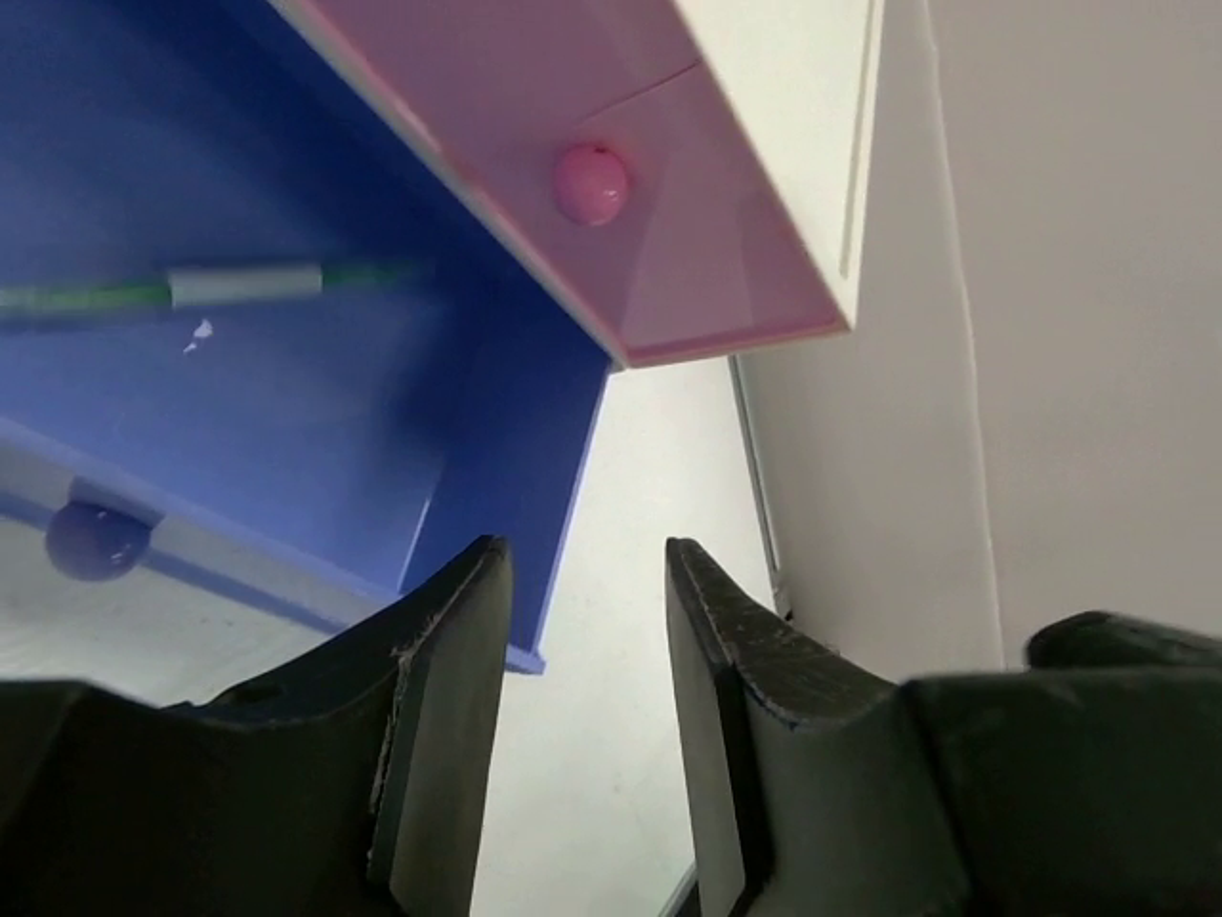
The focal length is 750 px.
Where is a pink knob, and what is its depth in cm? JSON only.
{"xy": [592, 176], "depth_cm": 18.0}
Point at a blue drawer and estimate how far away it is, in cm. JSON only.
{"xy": [312, 453], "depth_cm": 24.4}
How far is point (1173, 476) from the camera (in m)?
0.46
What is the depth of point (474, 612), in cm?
11.2
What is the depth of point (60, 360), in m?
0.19
